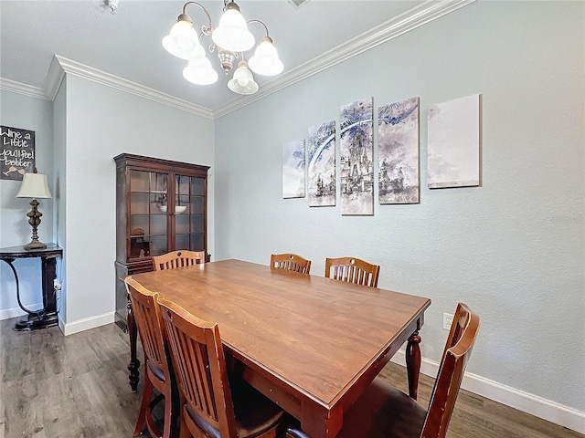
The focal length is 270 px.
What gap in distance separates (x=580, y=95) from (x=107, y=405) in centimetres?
331

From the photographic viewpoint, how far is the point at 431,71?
193 cm

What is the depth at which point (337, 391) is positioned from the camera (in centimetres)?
69

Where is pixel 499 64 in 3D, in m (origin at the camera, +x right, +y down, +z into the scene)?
(1.30, -0.97, 1.67)

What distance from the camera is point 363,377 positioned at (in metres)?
0.77

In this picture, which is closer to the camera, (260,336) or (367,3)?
(260,336)

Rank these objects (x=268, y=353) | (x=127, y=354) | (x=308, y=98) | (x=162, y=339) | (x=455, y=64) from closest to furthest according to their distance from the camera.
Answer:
(x=268, y=353)
(x=162, y=339)
(x=455, y=64)
(x=127, y=354)
(x=308, y=98)

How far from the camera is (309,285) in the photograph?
1.65 meters

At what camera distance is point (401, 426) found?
3.13 ft

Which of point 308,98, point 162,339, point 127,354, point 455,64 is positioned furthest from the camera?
point 308,98

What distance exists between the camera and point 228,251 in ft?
12.1

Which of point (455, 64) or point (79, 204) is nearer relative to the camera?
point (455, 64)

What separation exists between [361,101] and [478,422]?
2.36 m

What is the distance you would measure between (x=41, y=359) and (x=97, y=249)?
107cm

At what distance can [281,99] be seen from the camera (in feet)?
9.81

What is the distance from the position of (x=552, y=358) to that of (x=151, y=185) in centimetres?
365

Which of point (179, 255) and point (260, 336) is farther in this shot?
point (179, 255)

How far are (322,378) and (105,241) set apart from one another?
3.07 m

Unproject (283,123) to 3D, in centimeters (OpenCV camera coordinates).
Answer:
(-10, -107, 297)

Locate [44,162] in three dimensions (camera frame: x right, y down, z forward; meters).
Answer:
(-3.00, -0.68, 3.21)

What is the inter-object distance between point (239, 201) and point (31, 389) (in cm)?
246

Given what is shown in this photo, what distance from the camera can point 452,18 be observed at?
1832mm

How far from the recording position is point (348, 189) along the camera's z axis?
2.37 metres
